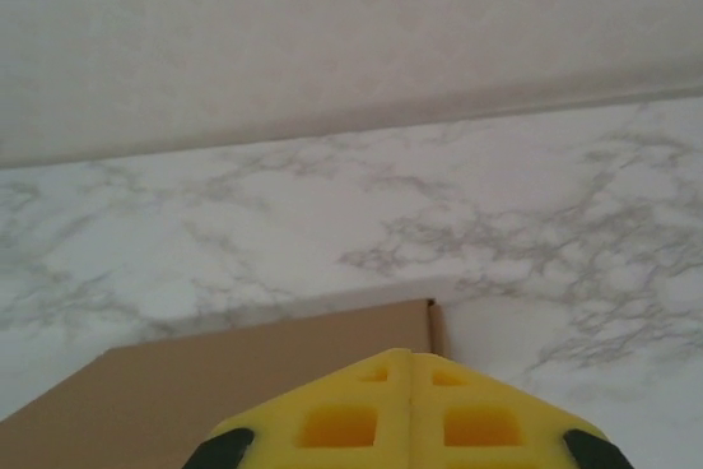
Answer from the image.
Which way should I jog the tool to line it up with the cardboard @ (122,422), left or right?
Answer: left
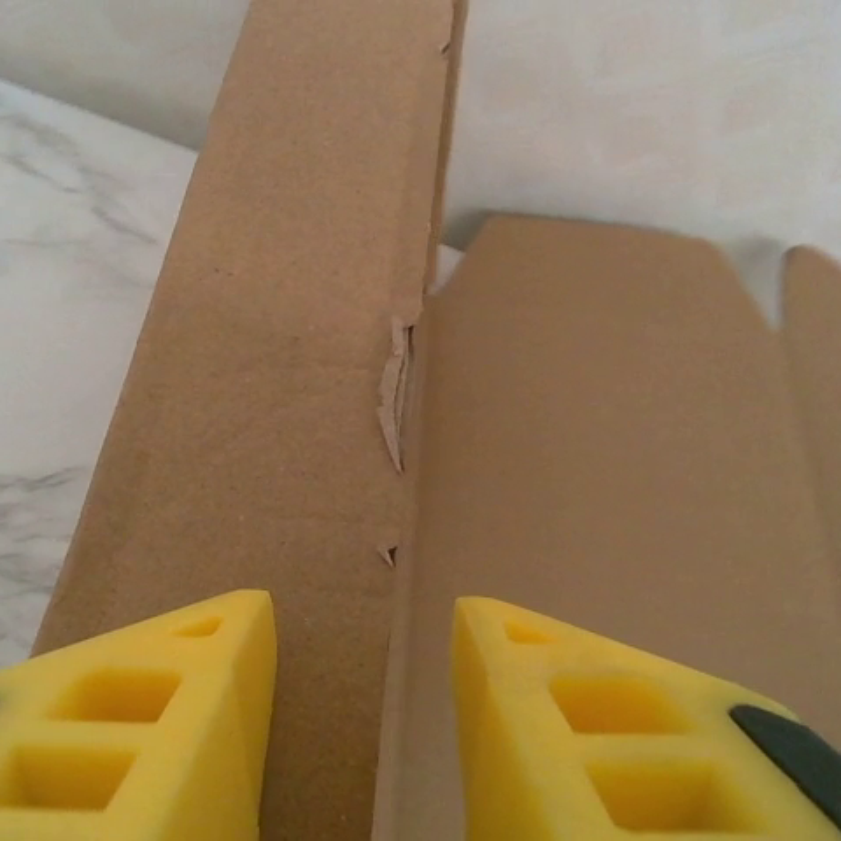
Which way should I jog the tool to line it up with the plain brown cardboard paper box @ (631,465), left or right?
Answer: right
